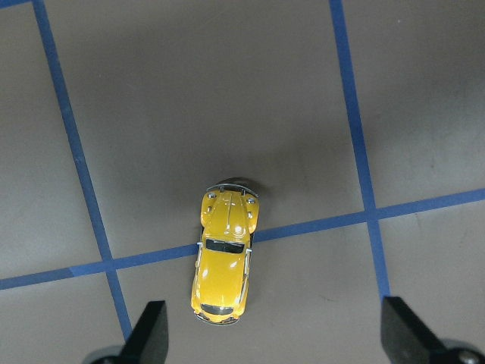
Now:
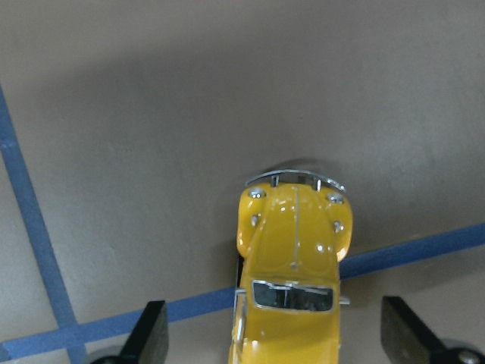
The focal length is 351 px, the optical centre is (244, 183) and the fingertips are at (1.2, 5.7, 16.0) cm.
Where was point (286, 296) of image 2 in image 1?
[221, 245]
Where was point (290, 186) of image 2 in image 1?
[229, 192]
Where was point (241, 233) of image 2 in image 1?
[202, 215]
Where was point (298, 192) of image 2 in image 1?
[232, 196]
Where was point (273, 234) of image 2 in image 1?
[218, 216]
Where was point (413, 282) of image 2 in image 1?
[292, 246]
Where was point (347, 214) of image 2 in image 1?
[256, 208]
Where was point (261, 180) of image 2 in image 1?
[215, 188]
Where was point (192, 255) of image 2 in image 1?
[177, 223]
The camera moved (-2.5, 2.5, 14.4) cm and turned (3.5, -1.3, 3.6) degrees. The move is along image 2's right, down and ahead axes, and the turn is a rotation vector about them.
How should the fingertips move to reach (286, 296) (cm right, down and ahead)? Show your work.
Same point in image 1: (221, 245)
Lens distortion: small
Corrected for the turn = (221, 245) rotated by (-3.5, 1.3, -3.6) degrees = (233, 268)
Shift in x = 233 - 286 = -53 px
Pixels from centre = 233 - 244 = -11 px
Depth = (focal length * move right - pixels from centre * move ahead) / shift = (351 * (-2.5) - (-11) * 14.4) / (-53) = (-877.5 - (-158.4)) / (-53) = -719.1 / (-53) = 13.6 cm
Right of the camera = (x - centre x) * depth / focal length = (286 - 244) * 13.6 / 351 = 1.6 cm
Down from the camera = (y - centre y) * depth / focal length = (296 - 183) * 13.6 / 351 = 4.4 cm
From the fingertips = (right, down, depth) - fingertips = (1.6, 4.4, 13.6) - (1.2, 5.7, 16.0) = (0.4, -1.3, -2.4) cm
Between the fingers? maybe
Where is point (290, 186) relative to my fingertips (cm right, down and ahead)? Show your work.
Same point in image 1: (229, 192)
Lens distortion: small
Corrected for the turn = (229, 192) rotated by (-3.5, 1.3, -3.6) degrees = (238, 214)
Shift in x = 238 - 290 = -52 px
Pixels from centre = 238 - 244 = -6 px
Depth = (focal length * move right - pixels from centre * move ahead) / shift = (351 * (-2.5) - (-6) * 14.4) / (-52) = (-877.5 - (-86.4)) / (-52) = -791.1 / (-52) = 15.2 cm
Right of the camera = (x - centre x) * depth / focal length = (290 - 244) * 15.2 / 351 = 2.0 cm
Down from the camera = (y - centre y) * depth / focal length = (186 - 183) * 15.2 / 351 = 0.1 cm
From the fingertips = (right, down, depth) - fingertips = (2.0, 0.1, 15.2) - (1.2, 5.7, 16.0) = (0.8, -5.6, -0.8) cm
Between the fingers? no
